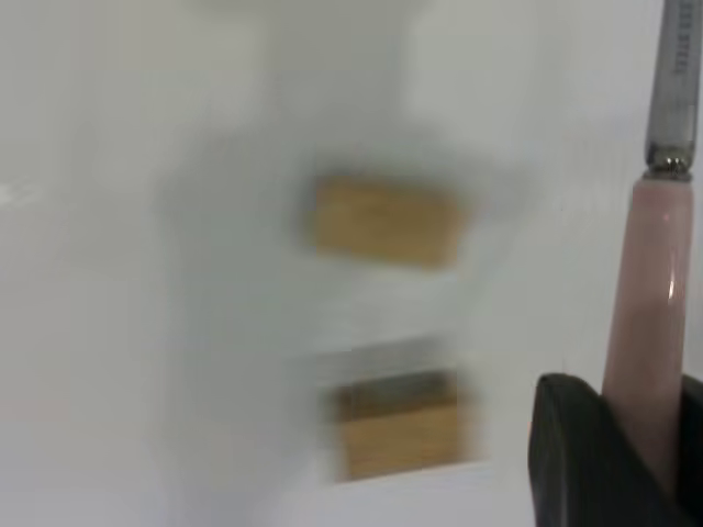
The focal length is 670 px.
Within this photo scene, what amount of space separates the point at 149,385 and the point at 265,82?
142 millimetres

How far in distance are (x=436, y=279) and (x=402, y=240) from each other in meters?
0.032

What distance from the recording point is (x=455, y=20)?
0.883ft

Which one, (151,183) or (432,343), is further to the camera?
(432,343)

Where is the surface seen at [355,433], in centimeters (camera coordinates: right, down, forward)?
(-0.2, 6.9, 28.6)

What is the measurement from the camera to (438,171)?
0.284 m

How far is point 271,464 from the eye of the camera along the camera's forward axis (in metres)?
0.318

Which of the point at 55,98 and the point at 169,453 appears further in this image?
the point at 169,453

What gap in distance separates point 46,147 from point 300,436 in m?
0.166

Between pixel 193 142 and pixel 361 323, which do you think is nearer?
pixel 193 142

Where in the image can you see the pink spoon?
(655, 296)

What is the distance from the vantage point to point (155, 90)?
0.269 meters

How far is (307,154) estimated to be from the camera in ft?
0.916

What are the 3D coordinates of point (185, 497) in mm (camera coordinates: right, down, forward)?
(-82, 106, 318)

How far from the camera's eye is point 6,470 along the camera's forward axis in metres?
0.307

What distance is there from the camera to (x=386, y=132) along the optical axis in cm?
28.0

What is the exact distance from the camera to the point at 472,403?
317 mm

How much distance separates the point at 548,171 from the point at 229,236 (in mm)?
140
